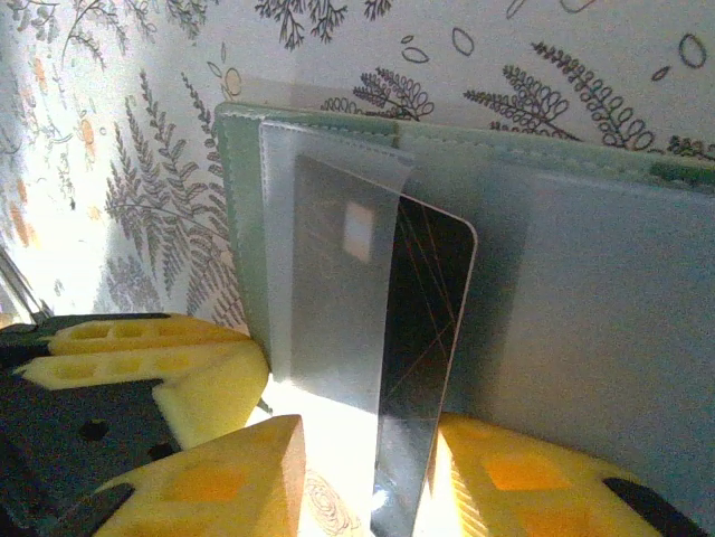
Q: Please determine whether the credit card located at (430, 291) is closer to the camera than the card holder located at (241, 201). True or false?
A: True
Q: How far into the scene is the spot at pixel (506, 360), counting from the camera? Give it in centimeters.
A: 8.4 centimeters or so.
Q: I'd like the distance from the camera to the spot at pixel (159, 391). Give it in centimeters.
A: Approximately 11.1 centimeters.
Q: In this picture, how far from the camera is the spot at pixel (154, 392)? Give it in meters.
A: The camera is 0.111 meters from the spot at pixel (154, 392).
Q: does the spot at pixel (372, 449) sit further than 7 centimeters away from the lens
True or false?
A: True
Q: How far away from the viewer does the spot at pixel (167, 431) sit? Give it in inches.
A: It's 4.5 inches away.
